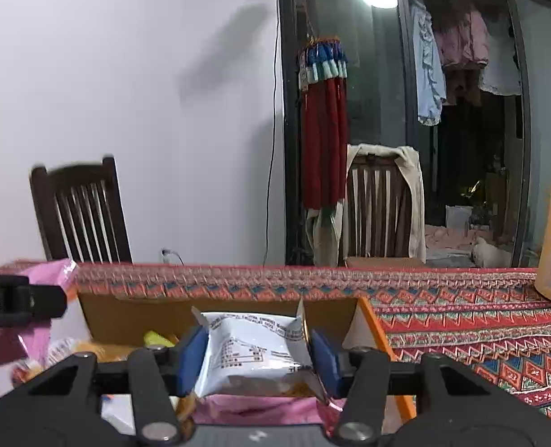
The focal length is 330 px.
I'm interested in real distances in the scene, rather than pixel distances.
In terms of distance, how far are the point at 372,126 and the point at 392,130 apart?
124 millimetres

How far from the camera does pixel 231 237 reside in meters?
1.927

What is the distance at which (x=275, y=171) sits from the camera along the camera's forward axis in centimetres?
186.5

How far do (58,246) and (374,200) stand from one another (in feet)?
4.264

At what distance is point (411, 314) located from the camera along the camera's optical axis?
0.417m

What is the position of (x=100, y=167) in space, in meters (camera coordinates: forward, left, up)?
(1.041, 0.605, 0.207)

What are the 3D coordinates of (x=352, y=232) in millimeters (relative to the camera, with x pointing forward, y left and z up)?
(1543, -362, -41)

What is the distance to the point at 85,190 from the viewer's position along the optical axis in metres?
0.955

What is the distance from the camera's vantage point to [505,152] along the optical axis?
3.109m

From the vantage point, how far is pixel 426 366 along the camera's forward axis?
0.079m

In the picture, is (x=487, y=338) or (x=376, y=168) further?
(x=376, y=168)

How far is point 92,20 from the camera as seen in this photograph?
911 millimetres

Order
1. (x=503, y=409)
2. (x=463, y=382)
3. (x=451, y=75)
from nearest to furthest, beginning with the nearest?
1. (x=503, y=409)
2. (x=463, y=382)
3. (x=451, y=75)

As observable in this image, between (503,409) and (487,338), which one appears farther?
(487,338)

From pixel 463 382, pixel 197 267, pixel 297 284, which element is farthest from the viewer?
pixel 197 267

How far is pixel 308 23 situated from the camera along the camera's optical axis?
5.606 feet

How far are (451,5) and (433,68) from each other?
2.377 feet

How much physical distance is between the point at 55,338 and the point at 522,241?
8.365 feet

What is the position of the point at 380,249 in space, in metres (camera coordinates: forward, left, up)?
(1.564, -0.510, -0.118)

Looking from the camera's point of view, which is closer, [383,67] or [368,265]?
[368,265]

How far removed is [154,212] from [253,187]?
590mm

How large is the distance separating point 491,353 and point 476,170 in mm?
3652

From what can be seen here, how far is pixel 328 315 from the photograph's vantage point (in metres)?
0.321
